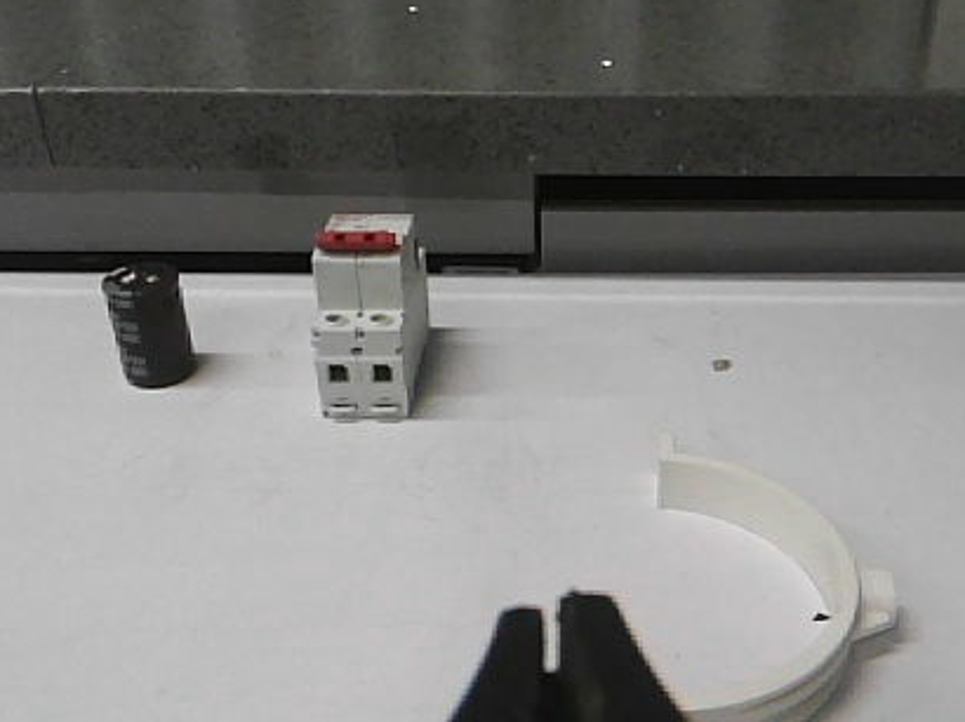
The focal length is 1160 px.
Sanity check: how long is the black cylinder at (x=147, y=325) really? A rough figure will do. 5 cm
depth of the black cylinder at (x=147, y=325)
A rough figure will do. 48 cm
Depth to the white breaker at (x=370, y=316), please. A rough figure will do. 46 cm
